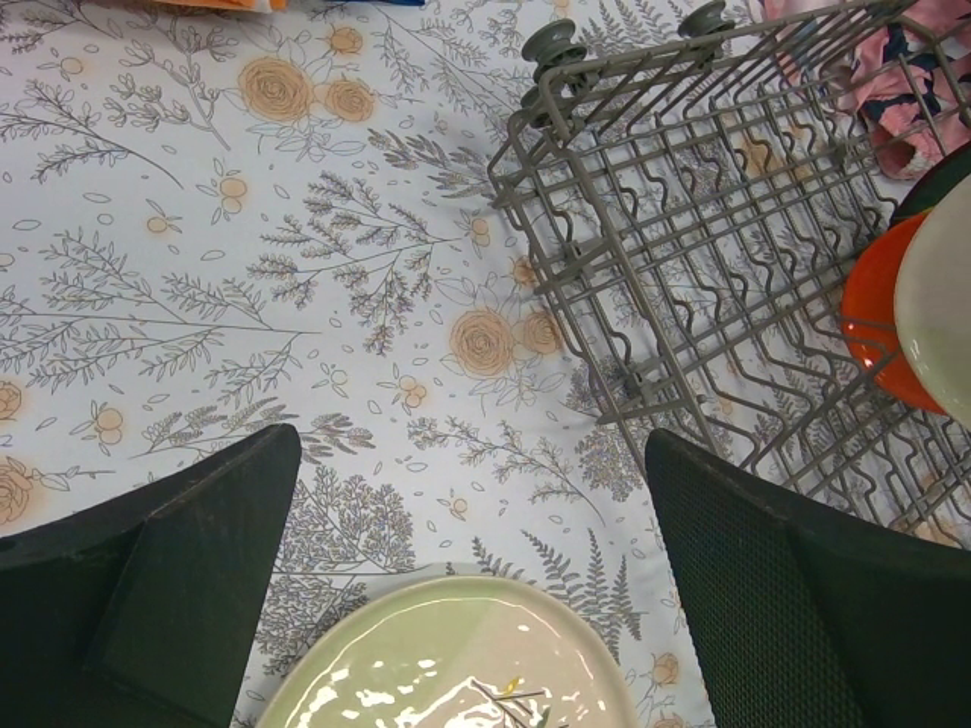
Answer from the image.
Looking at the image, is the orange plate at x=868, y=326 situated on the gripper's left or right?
right
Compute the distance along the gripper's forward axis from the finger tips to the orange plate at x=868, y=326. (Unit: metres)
0.224 metres
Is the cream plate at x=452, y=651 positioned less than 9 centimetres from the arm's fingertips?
no
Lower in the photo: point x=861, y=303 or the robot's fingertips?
the robot's fingertips
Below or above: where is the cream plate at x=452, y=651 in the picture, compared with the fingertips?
below
